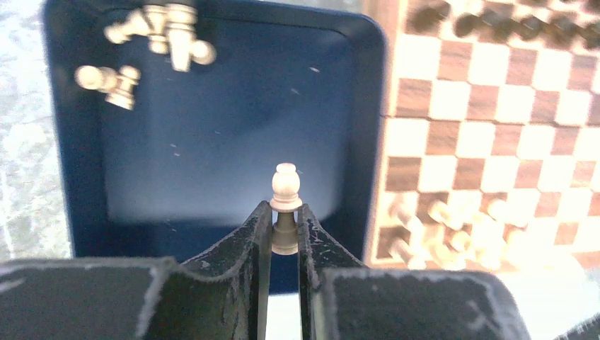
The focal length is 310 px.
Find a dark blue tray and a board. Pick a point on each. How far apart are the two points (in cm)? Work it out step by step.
Dark blue tray: at (169, 163), depth ≈ 22.8 cm
Board: at (490, 134), depth ≈ 25.0 cm
Difference across the image ≈ 25.6 cm
Depth difference = 25.0 − 22.8 = 2.2 cm
Total distance = √(difference across the image² + depth difference²) = √(25.6² + 2.2²) = 25.7 cm
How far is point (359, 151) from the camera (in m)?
0.226
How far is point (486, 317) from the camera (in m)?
0.031
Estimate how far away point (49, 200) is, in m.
0.219
